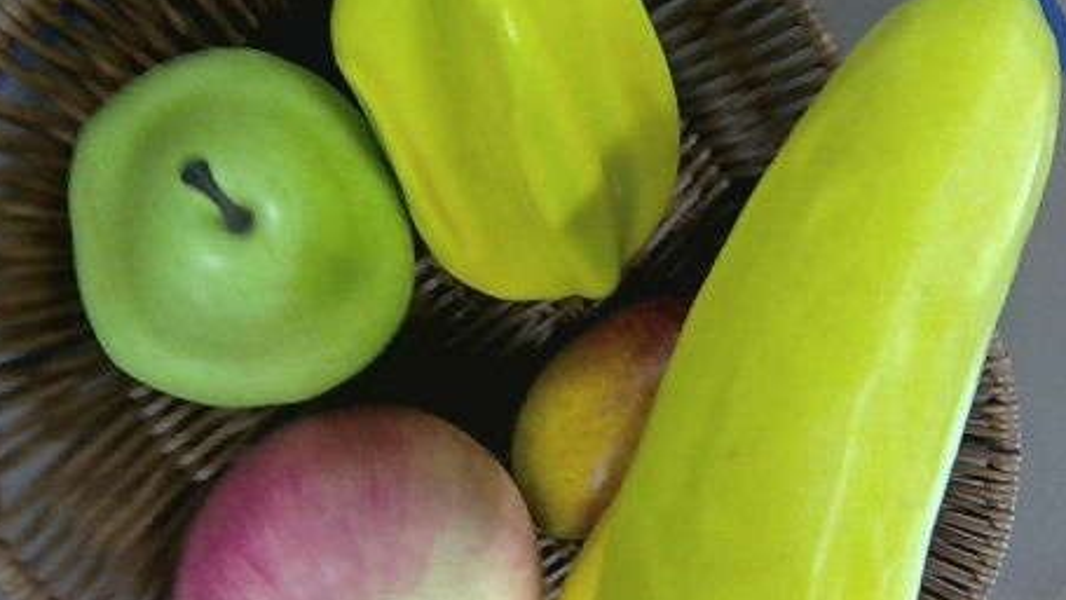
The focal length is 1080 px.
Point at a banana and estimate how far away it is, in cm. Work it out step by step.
Position in the image: (809, 420)
Edges: (677, 340), (967, 425)
Size in the image = √((967 − 677)² + (425 − 340)²) = 302 px
Physical size ≈ 4.8 cm
Depth = focal length × physical size / size in the image = 1080 × 4.8 / 302 = 17.2 cm
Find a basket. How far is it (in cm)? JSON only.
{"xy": [12, 420], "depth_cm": 24.9}
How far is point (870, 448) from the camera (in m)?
0.16
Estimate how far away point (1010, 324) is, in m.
0.36
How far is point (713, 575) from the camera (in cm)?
15.5
